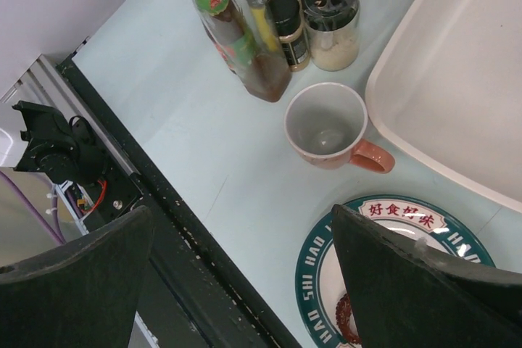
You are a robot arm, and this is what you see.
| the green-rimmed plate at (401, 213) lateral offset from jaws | Right: 178mm |
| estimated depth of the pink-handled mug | 365mm |
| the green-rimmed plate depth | 347mm |
